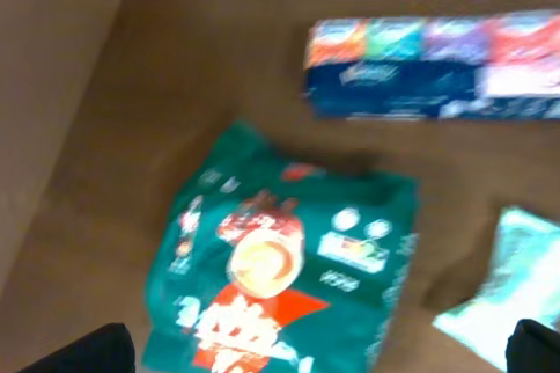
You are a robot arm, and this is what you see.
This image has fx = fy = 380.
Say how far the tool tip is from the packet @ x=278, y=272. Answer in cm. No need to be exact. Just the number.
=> 20
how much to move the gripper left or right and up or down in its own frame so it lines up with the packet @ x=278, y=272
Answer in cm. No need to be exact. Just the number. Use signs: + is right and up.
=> (-4, -10)
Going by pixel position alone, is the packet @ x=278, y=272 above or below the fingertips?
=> above
